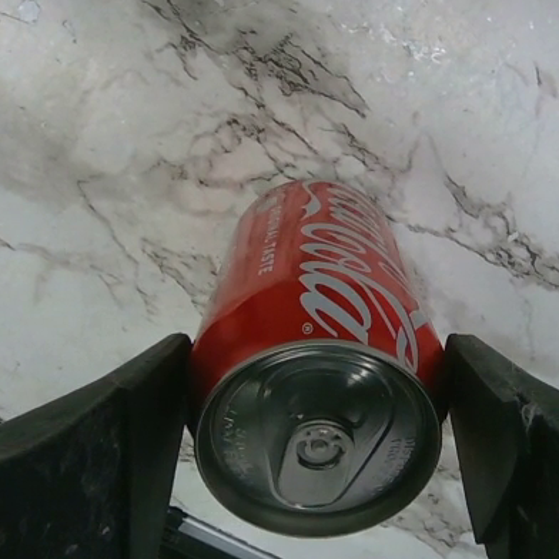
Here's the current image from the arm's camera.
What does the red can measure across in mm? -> 59
